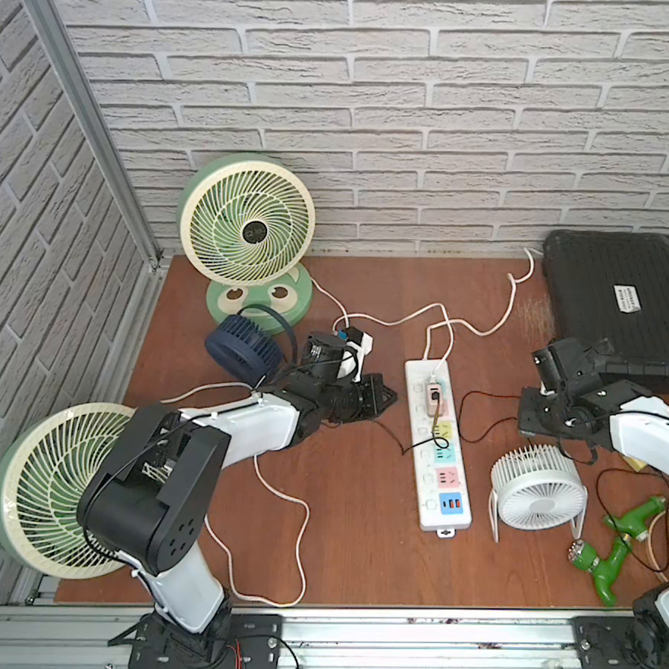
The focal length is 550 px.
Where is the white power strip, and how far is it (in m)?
(443, 501), 0.857 m
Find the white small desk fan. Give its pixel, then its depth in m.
(535, 488), 0.771 m
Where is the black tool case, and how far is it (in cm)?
(629, 287), 107.9 cm
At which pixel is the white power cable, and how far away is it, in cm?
(265, 601), 78.0 cm
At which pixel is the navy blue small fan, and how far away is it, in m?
(241, 347), 0.924 m
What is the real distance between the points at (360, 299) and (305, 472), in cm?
37.8
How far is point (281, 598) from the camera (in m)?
0.798
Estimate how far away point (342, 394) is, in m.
0.812
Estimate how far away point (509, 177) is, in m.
1.110
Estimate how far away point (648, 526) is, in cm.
84.8
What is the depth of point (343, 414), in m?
0.816
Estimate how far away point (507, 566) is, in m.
0.828
